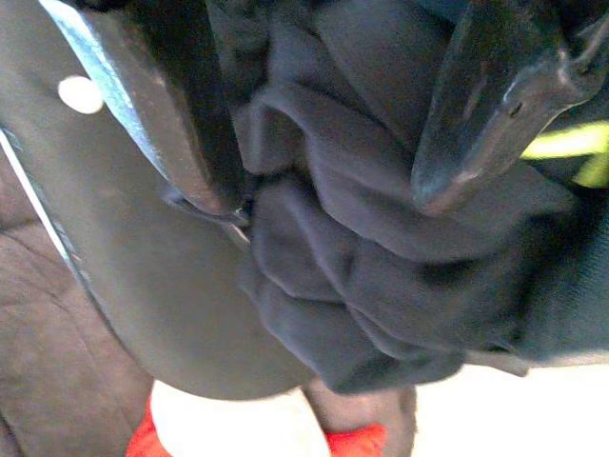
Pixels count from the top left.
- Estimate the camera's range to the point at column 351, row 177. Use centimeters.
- ~10.9 centimeters
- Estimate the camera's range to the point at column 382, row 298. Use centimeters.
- ~12.0 centimeters
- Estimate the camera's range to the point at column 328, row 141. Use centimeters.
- ~10.7 centimeters
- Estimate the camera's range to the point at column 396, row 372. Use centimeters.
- ~15.9 centimeters
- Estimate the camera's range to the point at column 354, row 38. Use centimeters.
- ~10.2 centimeters
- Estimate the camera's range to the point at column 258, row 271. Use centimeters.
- ~18.1 centimeters
